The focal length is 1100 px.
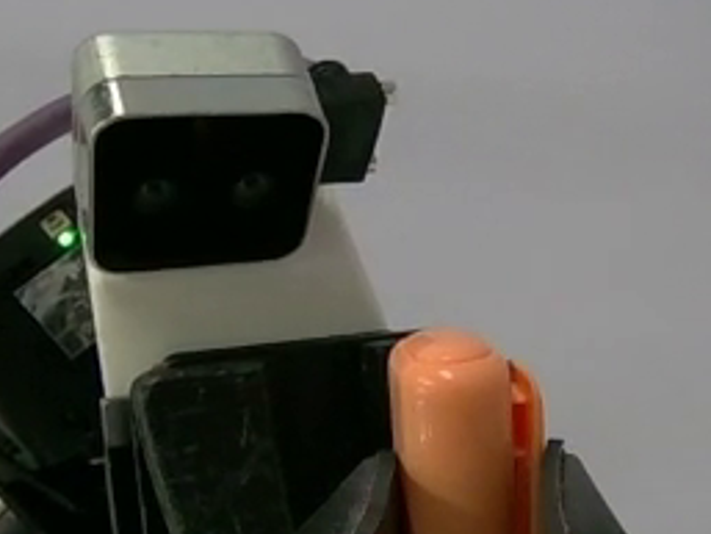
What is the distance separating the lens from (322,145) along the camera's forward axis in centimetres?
21.5

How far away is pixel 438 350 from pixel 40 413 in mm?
163

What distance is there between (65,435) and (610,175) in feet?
1.686

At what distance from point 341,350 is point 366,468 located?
2.85 inches

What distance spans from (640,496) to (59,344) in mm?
578

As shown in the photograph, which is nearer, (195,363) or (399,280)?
(195,363)

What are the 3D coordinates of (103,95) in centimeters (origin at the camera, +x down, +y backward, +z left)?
(-2.9, -19.9, 4.2)

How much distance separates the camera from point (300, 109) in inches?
8.19

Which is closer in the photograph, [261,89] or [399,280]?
[261,89]

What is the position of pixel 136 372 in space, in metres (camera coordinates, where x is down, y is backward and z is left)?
(0.019, -0.206, 0.039)

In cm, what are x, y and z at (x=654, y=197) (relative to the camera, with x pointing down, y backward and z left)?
(-4.7, -72.2, -20.1)

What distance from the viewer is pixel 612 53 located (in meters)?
0.705

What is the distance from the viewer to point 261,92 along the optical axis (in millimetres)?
206

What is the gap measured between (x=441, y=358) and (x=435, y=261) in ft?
1.940

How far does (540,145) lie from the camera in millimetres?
712

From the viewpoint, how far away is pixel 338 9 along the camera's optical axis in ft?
2.270

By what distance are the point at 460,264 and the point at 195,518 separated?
0.550 m

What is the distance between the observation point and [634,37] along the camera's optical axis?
70.4 centimetres

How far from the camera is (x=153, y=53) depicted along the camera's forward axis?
7.99 inches

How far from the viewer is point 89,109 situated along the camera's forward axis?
20.0 cm
